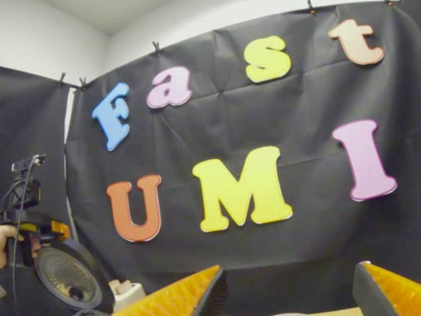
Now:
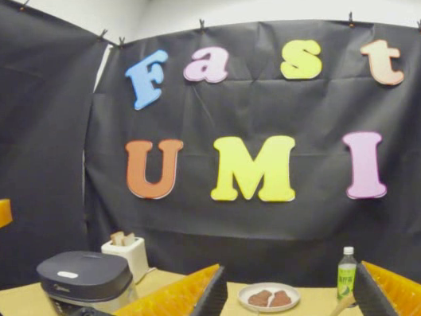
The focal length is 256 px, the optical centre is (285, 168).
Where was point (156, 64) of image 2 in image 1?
[119, 99]
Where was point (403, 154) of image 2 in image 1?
[406, 136]
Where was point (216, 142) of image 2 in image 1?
[195, 169]
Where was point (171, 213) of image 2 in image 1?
[166, 254]
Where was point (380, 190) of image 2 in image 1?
[389, 184]
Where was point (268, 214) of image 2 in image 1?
[268, 237]
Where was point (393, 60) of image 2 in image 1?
[367, 37]
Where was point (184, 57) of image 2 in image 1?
[145, 85]
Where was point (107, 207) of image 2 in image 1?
[103, 257]
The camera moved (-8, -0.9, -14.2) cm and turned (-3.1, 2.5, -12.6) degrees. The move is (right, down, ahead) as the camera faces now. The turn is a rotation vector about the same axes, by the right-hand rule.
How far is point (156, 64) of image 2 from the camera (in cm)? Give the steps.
In image 1: (119, 99)
Lens distortion: too large to triangulate
Depth ≈ 113.6 cm
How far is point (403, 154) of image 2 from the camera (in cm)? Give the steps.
In image 1: (406, 136)
Lens distortion: too large to triangulate
Depth ≈ 99.7 cm
